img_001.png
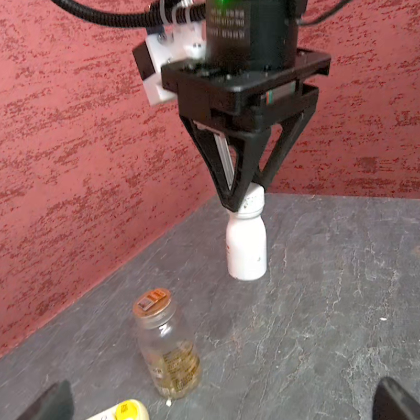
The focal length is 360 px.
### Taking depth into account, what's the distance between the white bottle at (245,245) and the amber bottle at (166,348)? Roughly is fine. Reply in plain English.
Estimated: 5 inches.

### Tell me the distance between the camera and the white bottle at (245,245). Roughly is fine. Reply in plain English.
Somewhere near 11 inches.

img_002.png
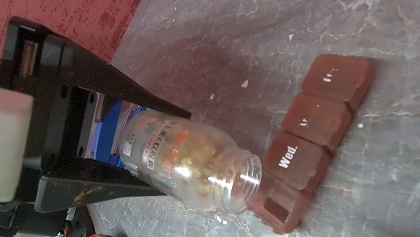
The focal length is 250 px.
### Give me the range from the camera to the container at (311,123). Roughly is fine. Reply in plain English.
The camera is 6 inches from the container at (311,123).

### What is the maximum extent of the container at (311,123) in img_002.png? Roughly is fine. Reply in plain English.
4 inches end to end.

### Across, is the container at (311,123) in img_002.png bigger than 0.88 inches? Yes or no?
Yes.

